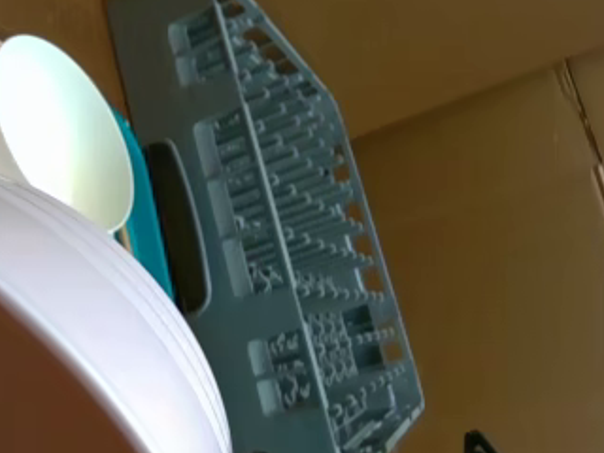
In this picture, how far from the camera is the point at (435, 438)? 109.7 centimeters
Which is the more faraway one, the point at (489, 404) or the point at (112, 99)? the point at (489, 404)
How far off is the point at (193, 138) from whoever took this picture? 52.2 centimeters
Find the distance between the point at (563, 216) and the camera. 110.9 centimeters
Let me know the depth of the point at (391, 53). 93.3 centimeters
